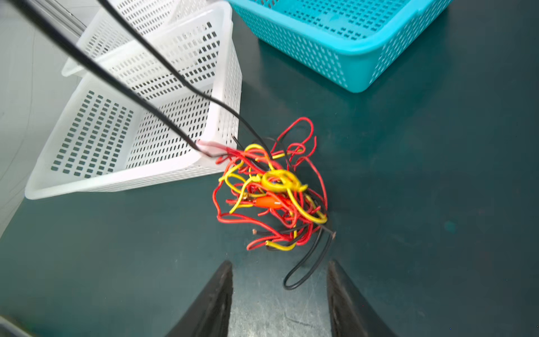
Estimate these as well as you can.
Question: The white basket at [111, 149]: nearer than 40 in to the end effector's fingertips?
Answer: Yes.

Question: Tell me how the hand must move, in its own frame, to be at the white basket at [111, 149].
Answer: 13.3 in to the left; 2.3 in down; 11.4 in forward.

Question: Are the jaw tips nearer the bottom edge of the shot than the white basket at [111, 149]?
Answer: Yes.

